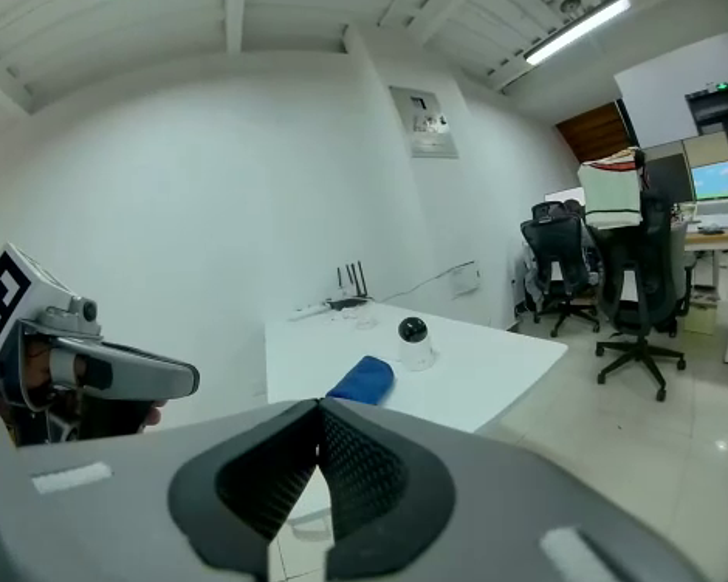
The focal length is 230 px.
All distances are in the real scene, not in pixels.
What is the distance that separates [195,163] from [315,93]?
3.148ft

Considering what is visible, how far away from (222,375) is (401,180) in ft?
5.452

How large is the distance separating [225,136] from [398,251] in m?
1.313

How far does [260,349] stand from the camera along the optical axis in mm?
1247

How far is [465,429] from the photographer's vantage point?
0.311 metres

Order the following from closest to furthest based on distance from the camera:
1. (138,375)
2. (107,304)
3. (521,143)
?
1. (138,375)
2. (107,304)
3. (521,143)

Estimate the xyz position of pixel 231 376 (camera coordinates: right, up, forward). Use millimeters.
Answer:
(-750, -509, 1173)

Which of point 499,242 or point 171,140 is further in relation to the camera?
point 499,242

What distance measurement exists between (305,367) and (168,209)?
1.182 m

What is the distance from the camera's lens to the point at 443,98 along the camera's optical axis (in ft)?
5.219

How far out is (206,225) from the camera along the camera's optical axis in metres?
1.082

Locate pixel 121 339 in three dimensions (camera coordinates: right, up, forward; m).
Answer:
(-1.330, -0.291, 0.876)

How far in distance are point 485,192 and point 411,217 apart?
82.4 centimetres

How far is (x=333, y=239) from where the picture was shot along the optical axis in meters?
1.422

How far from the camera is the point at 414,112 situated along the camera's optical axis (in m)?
1.450

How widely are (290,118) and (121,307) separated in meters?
1.556

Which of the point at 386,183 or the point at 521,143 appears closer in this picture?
the point at 386,183

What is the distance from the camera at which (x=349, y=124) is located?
1.437m

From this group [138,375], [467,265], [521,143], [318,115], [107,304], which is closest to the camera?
[138,375]

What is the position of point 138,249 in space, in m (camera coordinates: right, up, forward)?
(-1.214, 0.224, 0.911)

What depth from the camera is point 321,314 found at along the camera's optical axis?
1.205 meters

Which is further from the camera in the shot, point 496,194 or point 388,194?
point 496,194

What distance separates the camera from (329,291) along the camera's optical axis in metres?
1.430
